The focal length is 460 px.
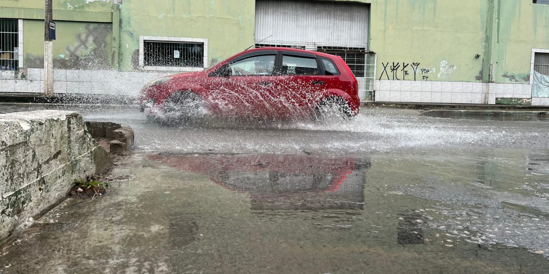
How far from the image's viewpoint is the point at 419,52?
63.0 feet

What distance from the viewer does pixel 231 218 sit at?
328 cm

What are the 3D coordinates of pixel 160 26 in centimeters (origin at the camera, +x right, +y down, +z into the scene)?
(-435, -421, 1741)

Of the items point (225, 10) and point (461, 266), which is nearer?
point (461, 266)

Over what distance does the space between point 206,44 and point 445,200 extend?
15.0 metres

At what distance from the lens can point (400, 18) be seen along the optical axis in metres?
19.0

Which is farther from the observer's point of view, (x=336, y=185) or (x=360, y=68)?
(x=360, y=68)

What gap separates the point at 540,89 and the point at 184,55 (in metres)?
15.7

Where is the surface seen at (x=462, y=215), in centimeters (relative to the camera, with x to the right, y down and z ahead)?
(143, 60, 348)

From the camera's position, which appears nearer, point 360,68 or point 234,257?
point 234,257

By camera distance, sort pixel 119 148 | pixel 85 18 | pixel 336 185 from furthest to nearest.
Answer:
pixel 85 18 > pixel 119 148 > pixel 336 185

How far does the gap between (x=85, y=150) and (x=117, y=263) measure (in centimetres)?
182

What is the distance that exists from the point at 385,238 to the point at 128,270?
1.60m

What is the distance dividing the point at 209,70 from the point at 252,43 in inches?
362

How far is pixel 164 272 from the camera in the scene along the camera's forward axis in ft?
7.97

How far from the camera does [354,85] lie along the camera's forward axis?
926cm

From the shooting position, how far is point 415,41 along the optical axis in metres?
19.1

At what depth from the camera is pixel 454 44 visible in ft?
63.6

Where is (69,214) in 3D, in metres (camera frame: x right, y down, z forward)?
(-1.48, 0.56, 3.29)

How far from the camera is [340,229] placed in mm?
3102

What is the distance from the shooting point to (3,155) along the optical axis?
2689mm

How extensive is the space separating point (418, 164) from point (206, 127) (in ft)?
14.2

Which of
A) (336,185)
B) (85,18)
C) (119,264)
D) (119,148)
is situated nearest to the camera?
(119,264)
